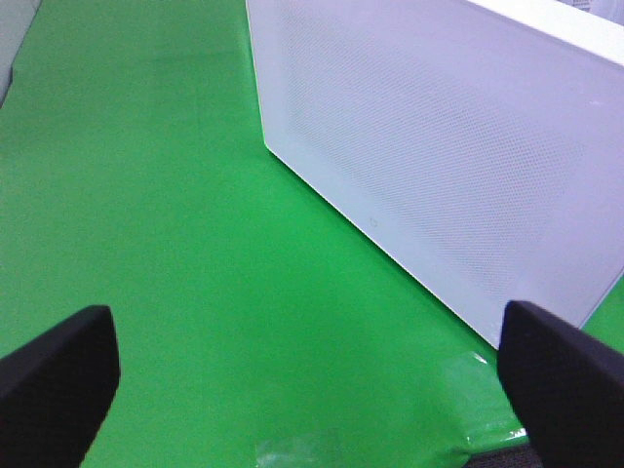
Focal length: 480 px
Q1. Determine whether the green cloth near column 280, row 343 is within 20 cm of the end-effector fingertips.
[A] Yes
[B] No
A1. [B] No

